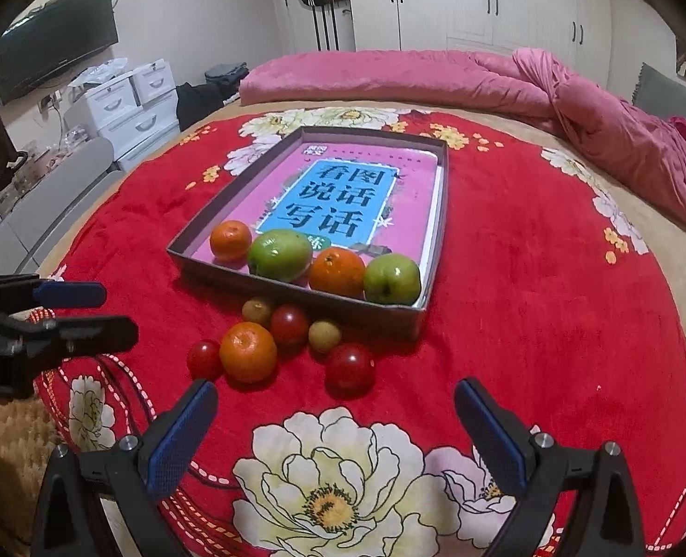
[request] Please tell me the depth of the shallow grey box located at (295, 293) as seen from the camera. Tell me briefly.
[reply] Approximately 192 mm.
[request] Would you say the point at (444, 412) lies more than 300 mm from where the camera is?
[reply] no
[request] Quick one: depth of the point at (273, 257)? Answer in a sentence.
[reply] I'd say 202 mm.
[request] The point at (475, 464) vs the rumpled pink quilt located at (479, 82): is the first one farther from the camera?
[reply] no
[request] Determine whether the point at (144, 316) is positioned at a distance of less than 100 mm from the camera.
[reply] no
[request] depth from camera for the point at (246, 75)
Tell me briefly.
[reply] Around 1756 mm.
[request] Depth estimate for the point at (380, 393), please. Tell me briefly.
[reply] Looks like 168 mm.
